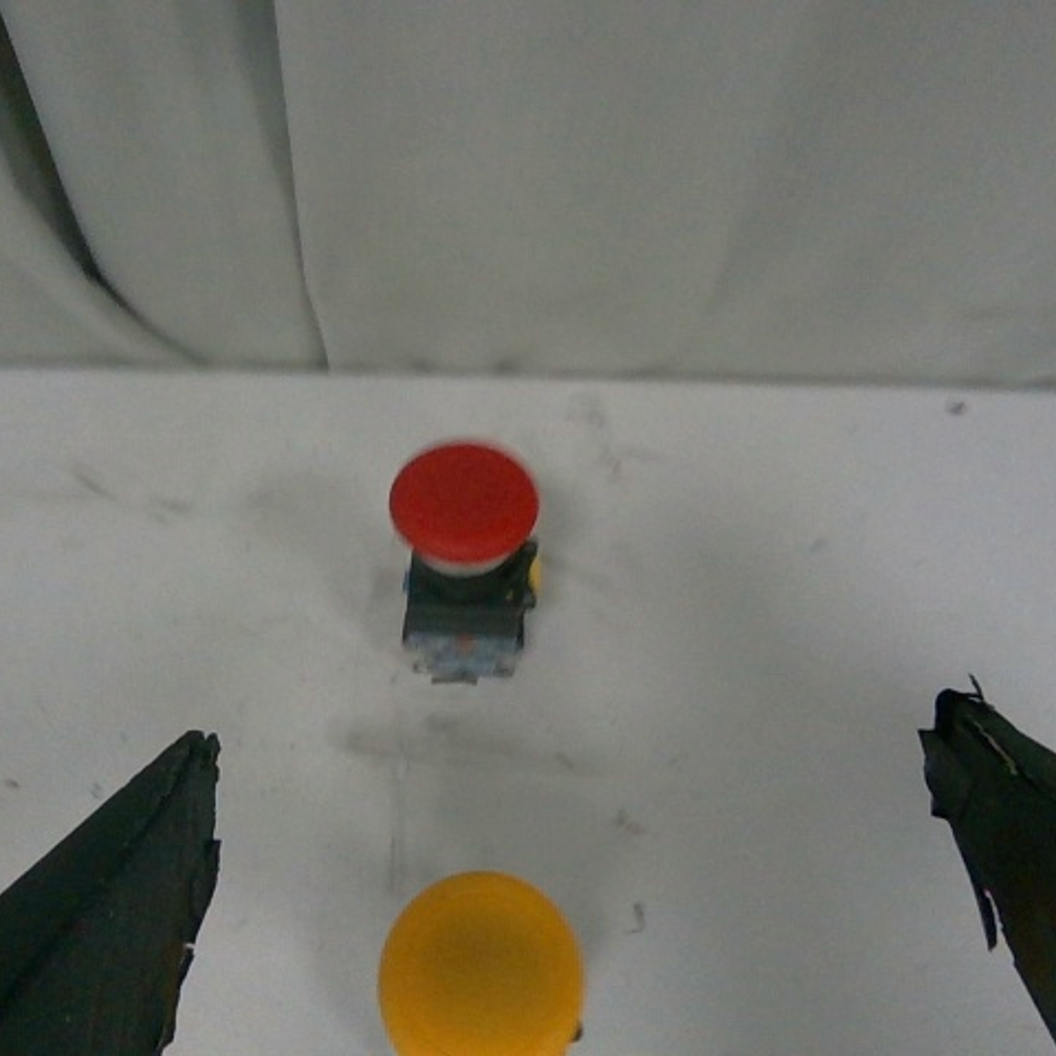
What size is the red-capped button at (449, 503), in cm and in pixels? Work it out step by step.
Actual size ≈ 3.7 cm
Edge pixels: (390, 503), (537, 503)
Apparent size = 537 − 390 = 147 px
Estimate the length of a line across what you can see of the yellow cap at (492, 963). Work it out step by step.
Actual size ≈ 3.7 cm
Edge pixels: (381, 963), (581, 963)
Apparent size = 581 − 381 = 200 px
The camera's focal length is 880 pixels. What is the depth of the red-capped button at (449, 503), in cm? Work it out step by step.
Distance = focal length × actual size ÷ apparent size = 880 × 3.7 ÷ 147 = 22.1 cm
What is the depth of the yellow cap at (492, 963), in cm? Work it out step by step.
Distance = focal length × actual size ÷ apparent size = 880 × 3.7 ÷ 200 = 16.3 cm
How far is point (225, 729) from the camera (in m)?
0.265
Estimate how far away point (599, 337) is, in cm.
31.9
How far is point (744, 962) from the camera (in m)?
0.230
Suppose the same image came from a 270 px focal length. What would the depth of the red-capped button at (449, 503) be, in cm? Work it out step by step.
Distance = focal length × actual size ÷ apparent size = 270 × 3.7 ÷ 147 = 6.8 cm
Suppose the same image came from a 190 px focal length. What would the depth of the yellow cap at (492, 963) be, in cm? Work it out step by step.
Distance = focal length × actual size ÷ apparent size = 190 × 3.7 ÷ 200 = 3.5 cm
